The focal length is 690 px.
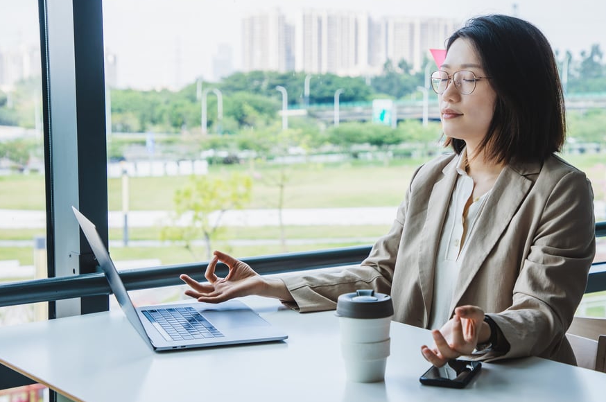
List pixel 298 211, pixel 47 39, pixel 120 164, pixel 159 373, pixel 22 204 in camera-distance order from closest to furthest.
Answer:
pixel 159 373
pixel 47 39
pixel 22 204
pixel 120 164
pixel 298 211

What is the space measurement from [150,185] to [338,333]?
7681 millimetres

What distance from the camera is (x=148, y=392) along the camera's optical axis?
121cm

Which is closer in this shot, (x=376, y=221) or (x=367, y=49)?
(x=367, y=49)

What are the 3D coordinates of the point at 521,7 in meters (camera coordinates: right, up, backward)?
(1.65, 1.46, -5.22)

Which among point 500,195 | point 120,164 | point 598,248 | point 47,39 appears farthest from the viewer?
point 120,164

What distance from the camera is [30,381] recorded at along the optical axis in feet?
6.30

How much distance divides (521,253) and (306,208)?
791 cm

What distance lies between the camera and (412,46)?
7341 millimetres

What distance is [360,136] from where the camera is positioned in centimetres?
879

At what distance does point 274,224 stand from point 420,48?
336 centimetres

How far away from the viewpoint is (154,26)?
778cm

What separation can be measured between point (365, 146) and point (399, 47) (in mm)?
1676

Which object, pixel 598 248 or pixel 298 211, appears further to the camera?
pixel 298 211

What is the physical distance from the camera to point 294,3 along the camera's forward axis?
8.00 m

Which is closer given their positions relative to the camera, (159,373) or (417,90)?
(159,373)

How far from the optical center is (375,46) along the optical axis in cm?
748

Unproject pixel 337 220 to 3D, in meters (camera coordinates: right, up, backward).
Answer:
(0.47, -0.26, -9.46)

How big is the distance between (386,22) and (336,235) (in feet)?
9.31

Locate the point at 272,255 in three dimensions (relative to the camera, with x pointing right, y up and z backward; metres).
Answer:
(-0.10, -0.17, -2.22)

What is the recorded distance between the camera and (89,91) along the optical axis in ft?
6.53

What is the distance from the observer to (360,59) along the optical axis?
7.43 meters

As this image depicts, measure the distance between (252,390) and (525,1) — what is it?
4765 millimetres
